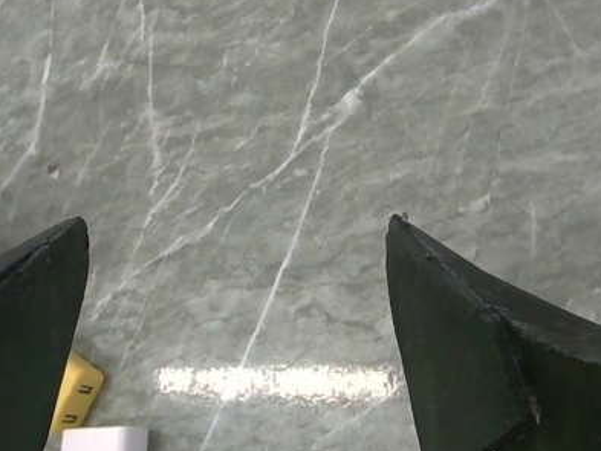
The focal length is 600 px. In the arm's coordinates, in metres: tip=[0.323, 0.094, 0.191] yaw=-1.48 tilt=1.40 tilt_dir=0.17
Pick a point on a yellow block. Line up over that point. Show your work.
Yellow block: pixel (81, 384)
Where the gripper would land: (409, 361)
Error right in the picture ≈ -0.185 m
Error up in the picture ≈ -0.002 m
Picture right, in the arm's axes = (cos(yaw), sin(yaw)) = (cos(-1.48), sin(-1.48)) = (0.091, -0.996)
Picture up, in the arm's axes = (-sin(yaw), cos(yaw)) = (0.996, 0.091)
Move = error right × picture right + error up × picture up = -0.185 × (0.091, -0.996) + (-0.002) × (0.996, 0.091) = (-0.019, 0.184) m
New position = tip + move = (0.323, 0.094) + (-0.019, 0.184) = (0.304, 0.278) m
Length of the move = √((-0.019)² + 0.184²) = 0.185 m
Lined up to begin with (within 0.02 m)? 0.185 ≥ 0.02, so no
